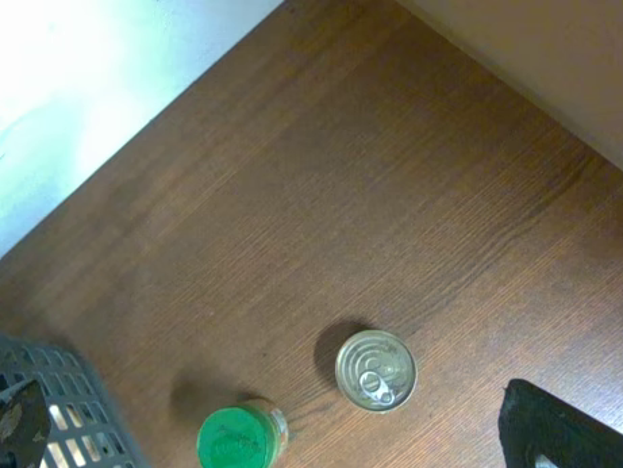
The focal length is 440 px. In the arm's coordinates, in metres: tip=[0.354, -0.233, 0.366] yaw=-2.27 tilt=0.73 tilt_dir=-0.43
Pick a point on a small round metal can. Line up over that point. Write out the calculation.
Small round metal can: at (376, 365)
Spot straight below the gripper: (361, 371)
Gap right in the picture ≈ 0.014 m
Gap up in the picture ≈ 0.005 m
Picture right, in the arm's axes = (cos(yaw), sin(yaw)) = (cos(-2.27), sin(-2.27)) = (-0.644, -0.765)
Picture up, in the arm's axes = (-sin(yaw), cos(yaw)) = (0.765, -0.644)
Move = gap right * picture right + gap up * picture up = 0.014 * (-0.644, -0.765) + 0.005 * (0.765, -0.644) = (-0.005, -0.014) m
Target = tip + move = (0.354, -0.233) + (-0.005, -0.014) = (0.349, -0.247) m
Length of the move = sqrt((-0.005)^2 + (-0.014)^2) = 0.015 m
Lined up already (within 0.02 m)? 0.015 < 0.02, so yes
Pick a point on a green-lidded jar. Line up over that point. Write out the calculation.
Green-lidded jar: at (243, 434)
Spot straight below the gripper: (361, 371)
Gap right in the picture ≈ -0.100 m
Gap up in the picture ≈ -0.054 m
Picture right, in the arm's axes = (cos(yaw), sin(yaw)) = (cos(-2.27), sin(-2.27)) = (-0.644, -0.765)
Picture up, in the arm's axes = (-sin(yaw), cos(yaw)) = (0.765, -0.644)
Move = gap right * picture right + gap up * picture up = -0.100 * (-0.644, -0.765) + (-0.054) * (0.765, -0.644) = (0.023, 0.111) m
Target = tip + move = (0.354, -0.233) + (0.023, 0.111) = (0.377, -0.122) m
Length of the move = sqrt(0.023^2 + 0.111^2) = 0.113 m
Lined up already (within 0.02 m)? 0.113 >= 0.02, so no
